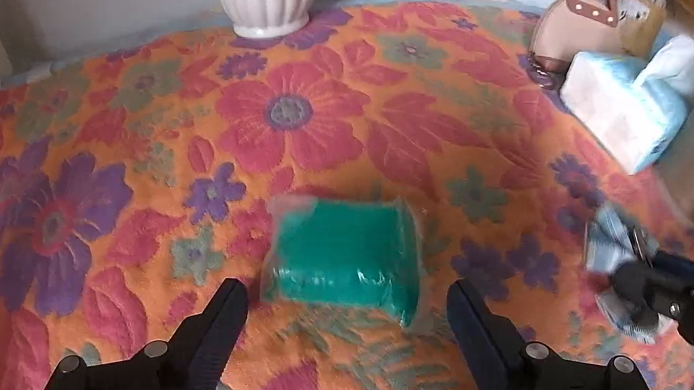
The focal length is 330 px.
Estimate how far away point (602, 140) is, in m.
0.19
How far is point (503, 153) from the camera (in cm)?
18.3
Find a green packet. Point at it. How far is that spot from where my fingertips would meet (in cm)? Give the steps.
Where the fingertips would meet: at (343, 283), depth ≈ 13.1 cm
Green packet: at (345, 255), depth ≈ 11.3 cm
Ahead = object depth − fingertip depth = 11.3 − 13.1 = -1.8 cm
Right of the fingertips ≈ 0.1 cm
Down from the fingertips ≈ -1.5 cm
Distance = √(ahead² + right² + down²) = √((-1.8)² + 0.1² + (-1.5)²) = 2.3 cm
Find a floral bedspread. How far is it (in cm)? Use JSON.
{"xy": [289, 118], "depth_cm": 19.5}
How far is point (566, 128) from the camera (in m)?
0.20
